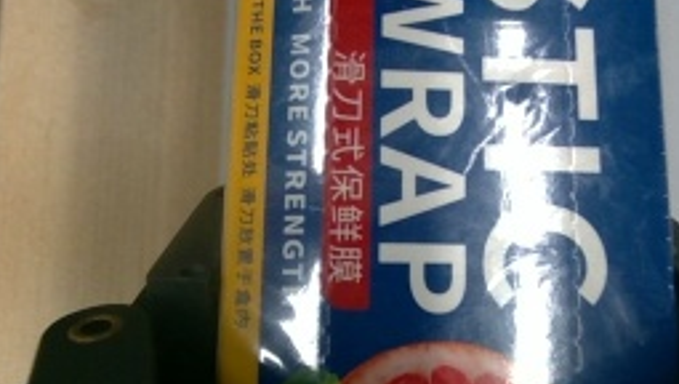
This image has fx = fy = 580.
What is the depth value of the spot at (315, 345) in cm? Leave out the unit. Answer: 6.7
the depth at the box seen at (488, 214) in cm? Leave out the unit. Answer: 6.6
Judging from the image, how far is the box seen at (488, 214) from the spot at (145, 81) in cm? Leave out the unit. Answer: 14.8
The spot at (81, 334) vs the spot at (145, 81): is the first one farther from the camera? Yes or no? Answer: No
